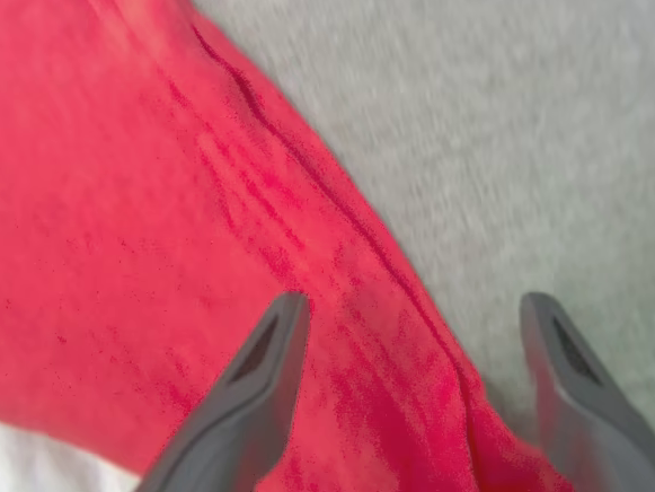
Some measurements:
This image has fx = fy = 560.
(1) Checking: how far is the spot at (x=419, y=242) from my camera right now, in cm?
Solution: 12.3 centimeters.
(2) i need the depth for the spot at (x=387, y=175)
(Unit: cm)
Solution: 12.6 centimeters.
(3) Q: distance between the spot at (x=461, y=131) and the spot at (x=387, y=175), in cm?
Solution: 1.9 centimeters.
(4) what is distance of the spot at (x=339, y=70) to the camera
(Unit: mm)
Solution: 131 millimeters.
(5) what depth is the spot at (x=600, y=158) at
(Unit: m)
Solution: 0.108 meters.
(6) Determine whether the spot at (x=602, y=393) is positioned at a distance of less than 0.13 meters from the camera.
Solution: Yes.
